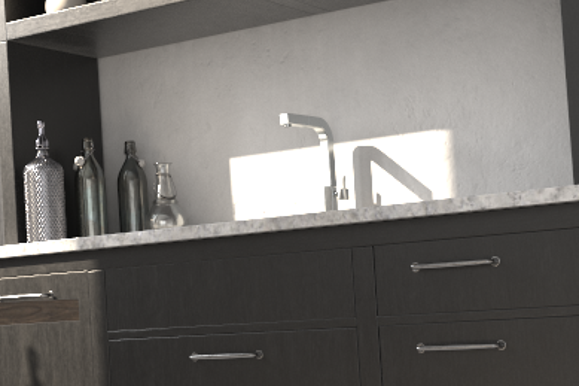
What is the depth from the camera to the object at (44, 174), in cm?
361.0
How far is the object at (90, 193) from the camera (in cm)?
367.2
